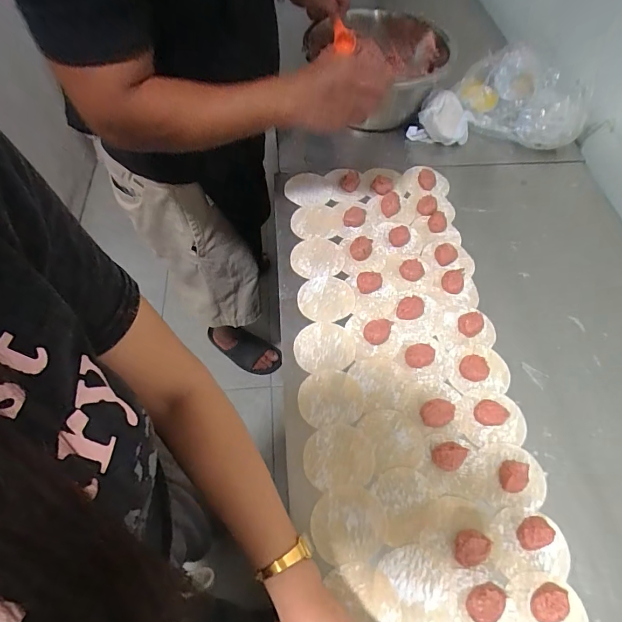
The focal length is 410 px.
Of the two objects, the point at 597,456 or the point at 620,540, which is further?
the point at 597,456

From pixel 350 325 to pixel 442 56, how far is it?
558 millimetres

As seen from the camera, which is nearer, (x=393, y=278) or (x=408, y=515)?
(x=408, y=515)

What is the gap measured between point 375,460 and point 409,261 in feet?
1.006

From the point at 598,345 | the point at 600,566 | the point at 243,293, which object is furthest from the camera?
the point at 243,293

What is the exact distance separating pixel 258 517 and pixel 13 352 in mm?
253

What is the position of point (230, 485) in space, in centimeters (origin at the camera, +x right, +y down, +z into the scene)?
(-6.8, 14.7, 34.1)

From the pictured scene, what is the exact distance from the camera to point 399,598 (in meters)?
0.426

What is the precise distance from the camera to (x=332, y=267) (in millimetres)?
637

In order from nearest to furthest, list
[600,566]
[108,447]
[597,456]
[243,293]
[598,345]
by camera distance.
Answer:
[108,447]
[600,566]
[597,456]
[598,345]
[243,293]

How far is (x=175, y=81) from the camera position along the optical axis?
1.634ft

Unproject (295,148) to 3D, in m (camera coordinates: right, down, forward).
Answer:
(-0.028, -0.298, 0.746)

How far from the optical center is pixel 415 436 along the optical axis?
51.2 centimetres

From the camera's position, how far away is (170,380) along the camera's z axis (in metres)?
0.321

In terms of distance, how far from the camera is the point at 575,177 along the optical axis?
0.741m

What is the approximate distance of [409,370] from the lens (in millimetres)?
555

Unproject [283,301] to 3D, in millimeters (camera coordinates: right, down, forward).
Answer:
(-43, -15, 624)

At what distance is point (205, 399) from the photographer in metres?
0.335

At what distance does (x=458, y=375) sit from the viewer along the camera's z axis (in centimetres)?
55.5

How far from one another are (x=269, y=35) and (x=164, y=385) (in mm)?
760

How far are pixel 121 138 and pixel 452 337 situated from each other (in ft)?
1.782

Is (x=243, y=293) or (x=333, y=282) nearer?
(x=333, y=282)

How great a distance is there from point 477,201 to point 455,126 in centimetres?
15.9
